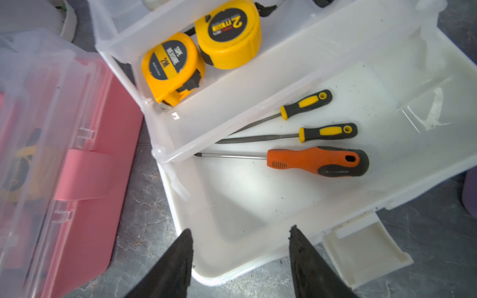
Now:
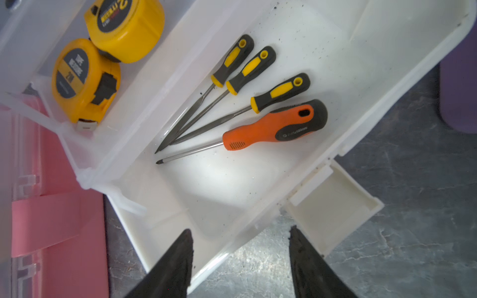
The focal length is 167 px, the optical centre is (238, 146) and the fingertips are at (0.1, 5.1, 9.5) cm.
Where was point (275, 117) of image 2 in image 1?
[322, 153]
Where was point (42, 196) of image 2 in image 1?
[92, 151]
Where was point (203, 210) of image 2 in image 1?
[227, 212]
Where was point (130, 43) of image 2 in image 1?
[232, 56]
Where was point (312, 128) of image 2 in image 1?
[352, 173]
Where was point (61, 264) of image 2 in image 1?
[85, 219]
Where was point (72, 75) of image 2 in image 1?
[168, 61]
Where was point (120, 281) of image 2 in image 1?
[124, 252]
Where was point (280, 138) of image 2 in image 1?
[322, 172]
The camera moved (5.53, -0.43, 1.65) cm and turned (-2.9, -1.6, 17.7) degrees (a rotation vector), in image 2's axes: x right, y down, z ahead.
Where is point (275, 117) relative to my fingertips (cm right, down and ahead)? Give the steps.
In image 1: (322, 153)
Lens distortion: small
With the camera's turn undone = (322, 153) rotated by (2.9, 1.6, -17.7) degrees = (325, 118)
Disparity in x = 325 − 275 = 50 px
Pixels from centre = 325 − 238 = 87 px
Depth = (focal length × move right − pixels from centre × move ahead) / disparity = (167 × 5.53 − 87 × 1.65) / 50 = (923.51 − 143.55) / 50 = 779.96 / 50 = 15.6 cm
Right of the camera ≈ 3.5 cm
Down from the camera ≈ -2.5 cm
From the fingertips = (right, down, depth) − fingertips = (3.5, -2.5, 15.6) − (0.1, 5.1, 9.5) = (3.4, -7.6, 6.1) cm
Is that point where the fingertips would close? no
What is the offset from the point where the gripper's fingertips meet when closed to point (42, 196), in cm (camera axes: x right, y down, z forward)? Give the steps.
In image 1: (92, 151)
Lens distortion: small
With the camera's turn undone = (92, 151) rotated by (2.9, 1.6, -17.7) degrees = (108, 185)
Disparity in x = 108 − 42 = 66 px
Pixels from centre = 108 − 238 = -130 px
Depth = (focal length × move right − pixels from centre × move ahead) / disparity = (167 × 5.53 − (-130) × 1.65) / 66 = (923.51 − (-214.5)) / 66 = 1138.01 / 66 = 17.2 cm
Right of the camera ≈ -20.3 cm
Down from the camera ≈ 4.9 cm
From the fingertips = (right, down, depth) − fingertips = (-20.3, 4.9, 17.2) − (0.1, 5.1, 9.5) = (-20.4, -0.2, 7.7) cm
Is that point where the fingertips would close? no
